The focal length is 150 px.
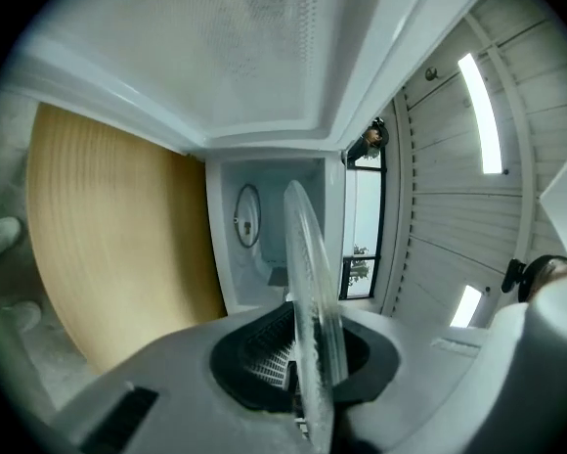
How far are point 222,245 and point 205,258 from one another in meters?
0.044

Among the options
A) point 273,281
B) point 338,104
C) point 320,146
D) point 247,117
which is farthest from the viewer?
point 273,281

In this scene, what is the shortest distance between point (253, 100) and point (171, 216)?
175 millimetres

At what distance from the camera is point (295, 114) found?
0.437ft

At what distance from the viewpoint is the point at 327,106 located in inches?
4.31

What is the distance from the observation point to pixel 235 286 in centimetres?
27.8

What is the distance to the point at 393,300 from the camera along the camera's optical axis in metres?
2.054

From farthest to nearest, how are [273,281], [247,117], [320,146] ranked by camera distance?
[273,281] → [320,146] → [247,117]

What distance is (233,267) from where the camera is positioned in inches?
11.00

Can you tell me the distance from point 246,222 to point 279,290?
188 mm

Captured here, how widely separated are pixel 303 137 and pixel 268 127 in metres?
0.044

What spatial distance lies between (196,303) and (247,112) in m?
0.280

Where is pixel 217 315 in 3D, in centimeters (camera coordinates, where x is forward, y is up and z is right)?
(27.0, -18.5, -14.1)

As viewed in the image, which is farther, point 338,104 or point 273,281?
point 273,281

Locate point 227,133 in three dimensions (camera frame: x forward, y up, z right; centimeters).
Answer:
(16.2, 11.6, -7.0)

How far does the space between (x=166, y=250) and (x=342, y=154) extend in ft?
0.943

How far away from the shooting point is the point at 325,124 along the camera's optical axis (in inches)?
5.56

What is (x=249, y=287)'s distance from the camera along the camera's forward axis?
0.331 m

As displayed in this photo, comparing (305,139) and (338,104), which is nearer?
(338,104)

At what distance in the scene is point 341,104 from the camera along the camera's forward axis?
3.79 inches

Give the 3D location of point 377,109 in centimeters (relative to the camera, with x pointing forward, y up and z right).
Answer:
(9.3, 10.3, 7.9)

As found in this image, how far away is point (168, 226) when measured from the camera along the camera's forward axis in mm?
172

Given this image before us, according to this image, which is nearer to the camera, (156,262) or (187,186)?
(156,262)
